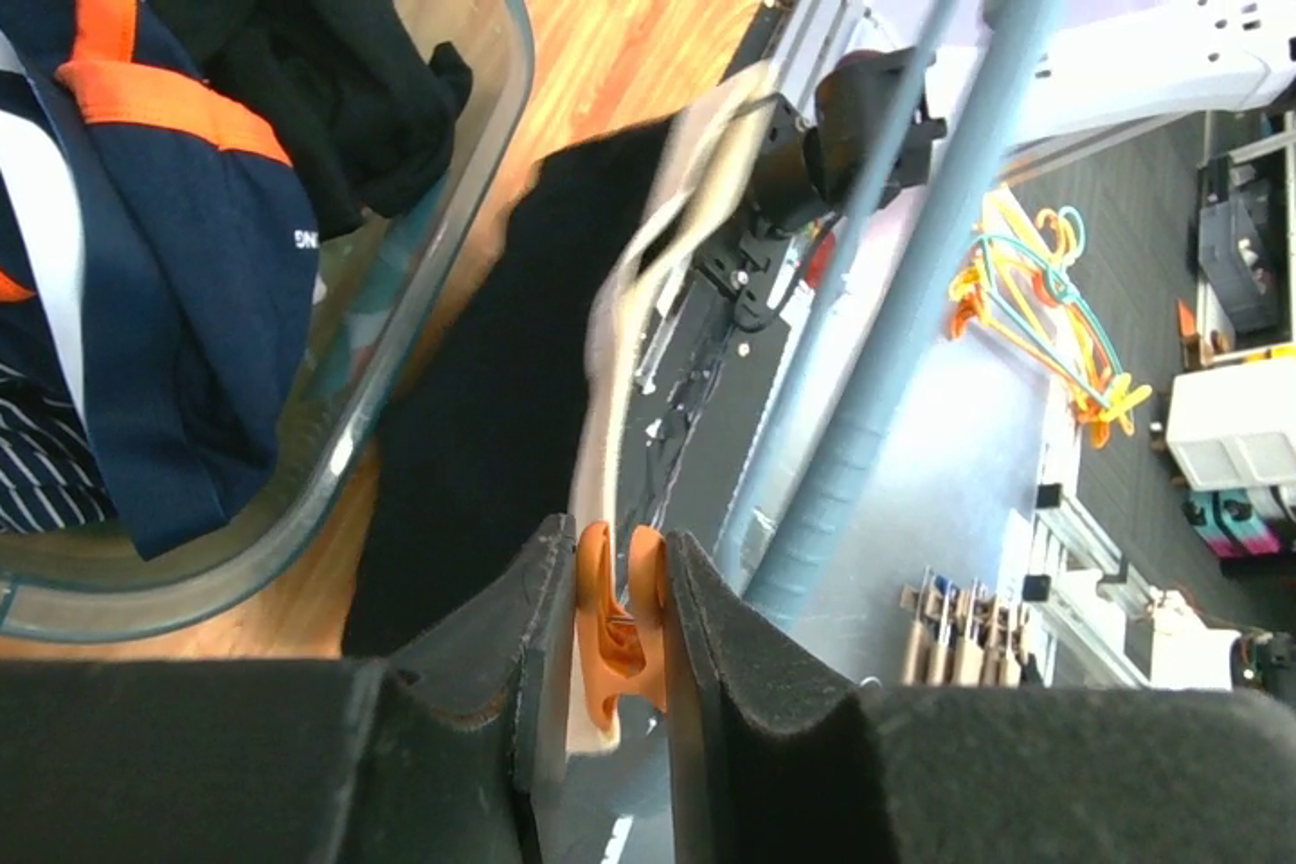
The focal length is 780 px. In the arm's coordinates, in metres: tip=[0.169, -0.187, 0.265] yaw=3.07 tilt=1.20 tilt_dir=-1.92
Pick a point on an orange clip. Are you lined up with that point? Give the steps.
Orange clip: pixel (618, 638)
Going straight down, the gripper lands at: (292, 583)
Gap right in the picture ~ -0.010 m, ignoring height (the point only appears right of the landing spot because of the viewpoint)
Gap up in the picture ~ -0.019 m
Picture right, in the arm's axes = (cos(yaw), sin(yaw)) = (cos(3.07), sin(3.07)) = (-0.997, 0.072)
Picture up, in the arm's axes = (-sin(yaw), cos(yaw)) = (-0.072, -0.997)
Move = gap right * picture right + gap up * picture up = -0.010 * (-0.997, 0.072) + (-0.019) * (-0.072, -0.997) = (0.011, 0.018) m
Target = tip + move = (0.169, -0.187) + (0.011, 0.018) = (0.180, -0.169) m
Length of the move = sqrt(0.011**2 + 0.018**2) = 0.021 m
Lined up (within 0.02 m)? 0.021 >= 0.02, so no
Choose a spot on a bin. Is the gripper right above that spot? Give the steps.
Bin: pixel (62, 585)
Going straight down, the gripper lands at: (292, 583)
Gap right in the picture ~ -0.087 m
Gap up in the picture ~ -0.008 m
Picture right, in the arm's axes = (cos(yaw), sin(yaw)) = (cos(3.07), sin(3.07)) = (-0.997, 0.072)
Picture up, in the arm's axes = (-sin(yaw), cos(yaw)) = (-0.072, -0.997)
Move = gap right * picture right + gap up * picture up = -0.087 * (-0.997, 0.072) + (-0.008) * (-0.072, -0.997) = (0.087, 0.002) m
Target = tip + move = (0.169, -0.187) + (0.087, 0.002) = (0.256, -0.185) m
Length of the move = sqrt(0.087**2 + 0.002**2) = 0.087 m
Lined up (within 0.02 m)? 0.087 >= 0.02, so no
